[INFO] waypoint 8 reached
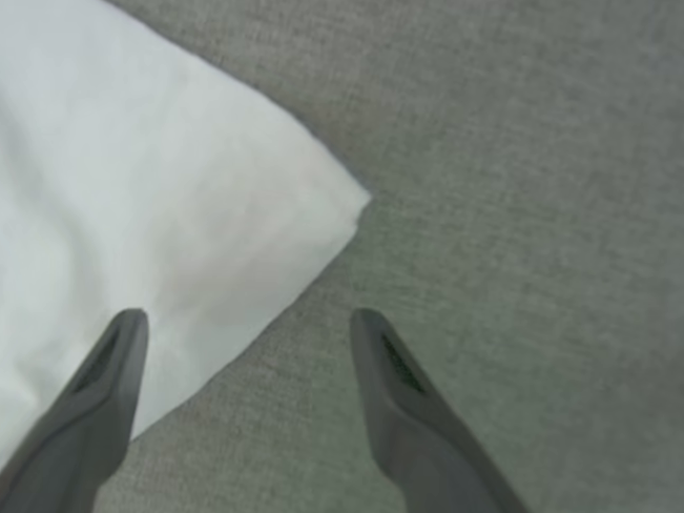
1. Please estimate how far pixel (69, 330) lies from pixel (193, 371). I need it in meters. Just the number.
0.031
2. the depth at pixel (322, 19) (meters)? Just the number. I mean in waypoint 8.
0.117
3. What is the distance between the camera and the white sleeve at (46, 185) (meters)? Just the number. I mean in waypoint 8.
0.109
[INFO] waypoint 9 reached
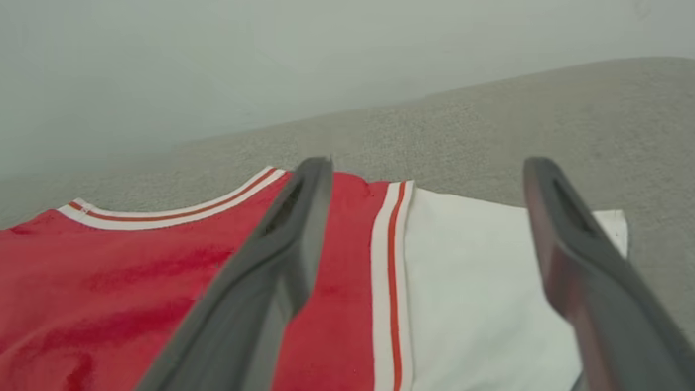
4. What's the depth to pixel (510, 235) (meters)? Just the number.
0.247
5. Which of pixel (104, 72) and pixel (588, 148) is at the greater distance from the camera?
pixel (104, 72)
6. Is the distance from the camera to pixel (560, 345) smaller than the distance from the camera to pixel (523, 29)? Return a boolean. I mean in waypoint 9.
True
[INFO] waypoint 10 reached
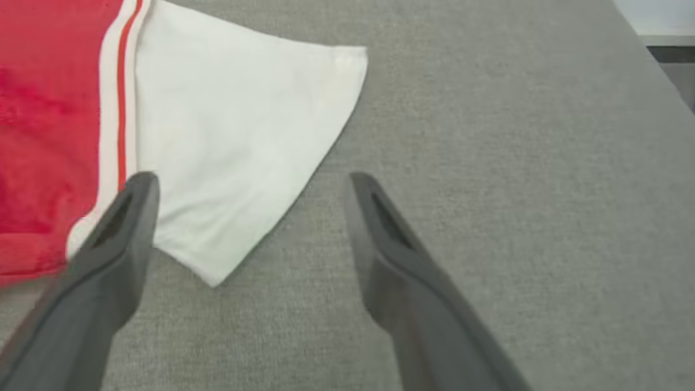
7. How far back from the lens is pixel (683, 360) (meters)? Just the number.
0.214
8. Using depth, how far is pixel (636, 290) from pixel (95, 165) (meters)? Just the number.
0.231
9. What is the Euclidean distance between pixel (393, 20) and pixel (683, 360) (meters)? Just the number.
0.201
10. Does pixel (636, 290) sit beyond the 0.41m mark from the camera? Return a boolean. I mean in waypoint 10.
False
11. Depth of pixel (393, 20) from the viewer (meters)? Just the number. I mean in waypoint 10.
0.267
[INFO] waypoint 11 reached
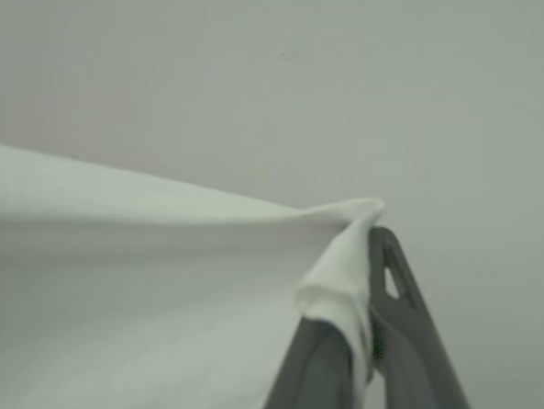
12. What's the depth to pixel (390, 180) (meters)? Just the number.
0.247
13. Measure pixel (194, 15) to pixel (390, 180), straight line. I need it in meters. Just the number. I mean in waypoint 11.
0.134
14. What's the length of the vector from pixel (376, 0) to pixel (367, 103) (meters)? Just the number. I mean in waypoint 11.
0.054
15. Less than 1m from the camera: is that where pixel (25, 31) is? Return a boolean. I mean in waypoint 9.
True
